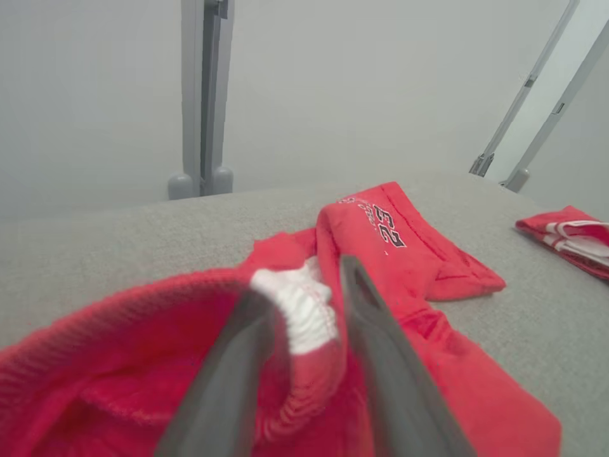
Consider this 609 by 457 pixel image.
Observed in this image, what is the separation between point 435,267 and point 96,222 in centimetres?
22.8

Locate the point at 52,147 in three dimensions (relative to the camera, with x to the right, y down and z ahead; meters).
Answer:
(-0.318, -0.102, 0.393)

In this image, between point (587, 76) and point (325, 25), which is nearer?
point (325, 25)

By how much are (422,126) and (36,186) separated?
2.619 ft

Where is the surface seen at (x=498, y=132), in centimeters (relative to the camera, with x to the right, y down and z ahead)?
(64.5, -31.9, 100.8)

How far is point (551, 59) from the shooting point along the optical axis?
85.2 cm

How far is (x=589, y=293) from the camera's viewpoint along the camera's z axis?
0.831 feet

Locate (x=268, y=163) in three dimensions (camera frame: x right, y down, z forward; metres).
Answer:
(-0.071, -0.127, 0.617)

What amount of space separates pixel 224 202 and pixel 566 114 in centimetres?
104.3

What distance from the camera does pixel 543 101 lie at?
0.88m

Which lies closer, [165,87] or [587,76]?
[165,87]

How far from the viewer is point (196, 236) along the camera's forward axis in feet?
0.70

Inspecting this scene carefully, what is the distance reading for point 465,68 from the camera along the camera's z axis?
0.74 meters

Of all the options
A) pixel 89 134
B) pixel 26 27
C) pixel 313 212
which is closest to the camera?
pixel 313 212

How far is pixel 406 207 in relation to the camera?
0.28m

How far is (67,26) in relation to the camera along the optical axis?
330 mm

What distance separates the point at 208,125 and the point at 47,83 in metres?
0.21

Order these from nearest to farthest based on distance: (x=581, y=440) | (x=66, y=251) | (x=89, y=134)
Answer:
(x=581, y=440)
(x=66, y=251)
(x=89, y=134)

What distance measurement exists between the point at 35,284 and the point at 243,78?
42.3cm

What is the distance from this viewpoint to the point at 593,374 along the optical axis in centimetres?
17.8

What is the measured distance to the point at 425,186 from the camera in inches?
15.12

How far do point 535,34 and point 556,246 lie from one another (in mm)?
857

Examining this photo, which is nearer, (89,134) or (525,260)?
(525,260)
